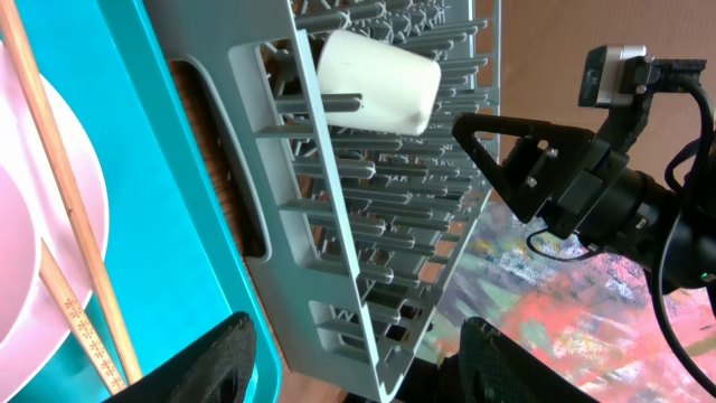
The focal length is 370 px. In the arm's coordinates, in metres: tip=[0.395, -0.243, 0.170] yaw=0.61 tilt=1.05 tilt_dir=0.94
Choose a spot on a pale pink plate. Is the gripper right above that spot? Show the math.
Pale pink plate: at (40, 331)
Where the gripper would land: (91, 243)
Offset right in the picture: about -0.019 m
Offset up in the picture: about -0.039 m
Picture right, in the arm's axes = (cos(yaw), sin(yaw)) = (cos(0.61), sin(0.61)) = (0.820, 0.573)
Picture up, in the arm's axes = (-sin(yaw), cos(yaw)) = (-0.573, 0.820)
Move = offset right * picture right + offset up * picture up = -0.019 * (0.820, 0.573) + (-0.039) * (-0.573, 0.820) = (0.007, -0.043) m
New position = tip + move = (0.395, -0.243) + (0.007, -0.043) = (0.402, -0.286) m
Distance to move = sqrt(0.007^2 + (-0.043)^2) = 0.044 m
Lined up (within 0.02 m)? 0.044 >= 0.02, so no
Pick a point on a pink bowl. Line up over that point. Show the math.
Pink bowl: at (18, 234)
Where the gripper would land: (91, 243)
Offset right in the picture: about -0.028 m
Offset up in the picture: about 0.012 m
Picture right, in the arm's axes = (cos(yaw), sin(yaw)) = (cos(0.61), sin(0.61)) = (0.820, 0.573)
Picture up, in the arm's axes = (-sin(yaw), cos(yaw)) = (-0.573, 0.820)
Move = offset right * picture right + offset up * picture up = -0.028 * (0.820, 0.573) + 0.012 * (-0.573, 0.820) = (-0.030, -0.006) m
New position = tip + move = (0.395, -0.243) + (-0.030, -0.006) = (0.365, -0.249) m
Distance to move = sqrt((-0.030)^2 + (-0.006)^2) = 0.031 m
Lined up already (within 0.02 m)? 0.031 >= 0.02, so no
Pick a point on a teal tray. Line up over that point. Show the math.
Teal tray: at (175, 266)
Where the gripper would land: (91, 243)
Offset right in the picture: about 0.059 m
Offset up in the picture: about -0.035 m
Picture right, in the arm's axes = (cos(yaw), sin(yaw)) = (cos(0.61), sin(0.61)) = (0.820, 0.573)
Picture up, in the arm's axes = (-sin(yaw), cos(yaw)) = (-0.573, 0.820)
Move = offset right * picture right + offset up * picture up = 0.059 * (0.820, 0.573) + (-0.035) * (-0.573, 0.820) = (0.068, 0.005) m
New position = tip + move = (0.395, -0.243) + (0.068, 0.005) = (0.463, -0.238) m
Distance to move = sqrt(0.068^2 + 0.005^2) = 0.068 m
Lined up already (within 0.02 m)? 0.068 >= 0.02, so no
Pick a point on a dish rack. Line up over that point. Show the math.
Dish rack: at (366, 197)
Where the gripper would land: (91, 243)
Offset right in the picture: about 0.239 m
Offset up in the picture: about -0.007 m (measured in the arm's xy plane; from this camera angle, the point appears above the landing spot)
Picture right, in the arm's axes = (cos(yaw), sin(yaw)) = (cos(0.61), sin(0.61)) = (0.820, 0.573)
Picture up, in the arm's axes = (-sin(yaw), cos(yaw)) = (-0.573, 0.820)
Move = offset right * picture right + offset up * picture up = 0.239 * (0.820, 0.573) + (-0.007) * (-0.573, 0.820) = (0.200, 0.131) m
New position = tip + move = (0.395, -0.243) + (0.200, 0.131) = (0.595, -0.112) m
Distance to move = sqrt(0.200^2 + 0.131^2) = 0.239 m
Lined up already (within 0.02 m)? 0.239 >= 0.02, so no
